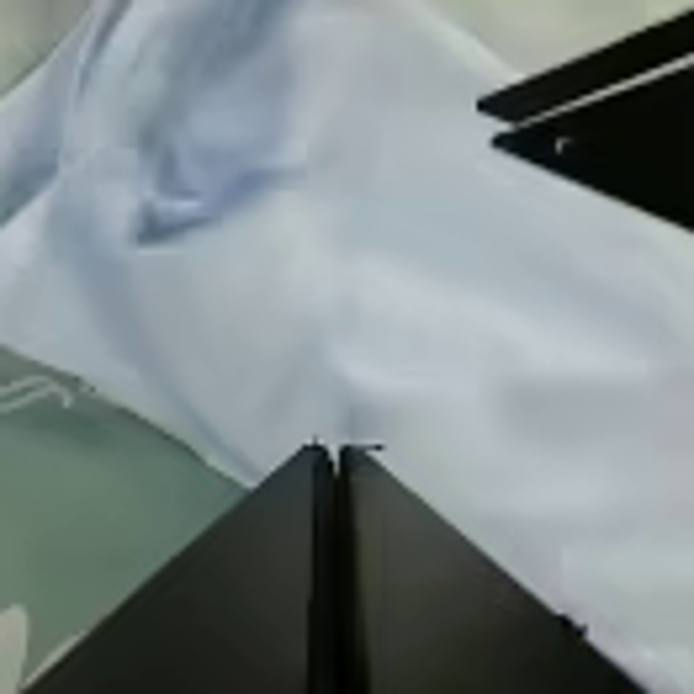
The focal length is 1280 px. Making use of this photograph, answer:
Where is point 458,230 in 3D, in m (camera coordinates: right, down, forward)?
(0.038, -0.040, 0.431)

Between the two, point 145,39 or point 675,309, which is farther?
point 675,309

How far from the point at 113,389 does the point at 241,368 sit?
0.133 ft

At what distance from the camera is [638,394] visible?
1.544ft

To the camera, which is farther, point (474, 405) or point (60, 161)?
point (474, 405)

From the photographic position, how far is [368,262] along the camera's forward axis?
0.410m

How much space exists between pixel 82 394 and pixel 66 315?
2.3cm

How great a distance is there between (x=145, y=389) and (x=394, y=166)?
116mm

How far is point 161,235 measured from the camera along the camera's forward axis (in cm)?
37.0

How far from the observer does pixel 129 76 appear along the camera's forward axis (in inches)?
14.56

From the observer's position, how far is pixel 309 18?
0.405 meters

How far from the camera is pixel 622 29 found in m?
0.480

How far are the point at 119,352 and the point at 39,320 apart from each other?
25 millimetres

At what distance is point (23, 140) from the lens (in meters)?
0.351

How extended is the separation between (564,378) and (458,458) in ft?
0.181

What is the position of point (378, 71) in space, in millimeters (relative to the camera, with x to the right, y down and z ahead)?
(11, -91, 418)

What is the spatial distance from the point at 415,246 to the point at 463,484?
8.1cm

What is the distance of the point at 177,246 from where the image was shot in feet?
1.223

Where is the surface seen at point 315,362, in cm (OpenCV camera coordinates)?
(-1.0, 0.5, 39.5)

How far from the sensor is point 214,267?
1.243 ft
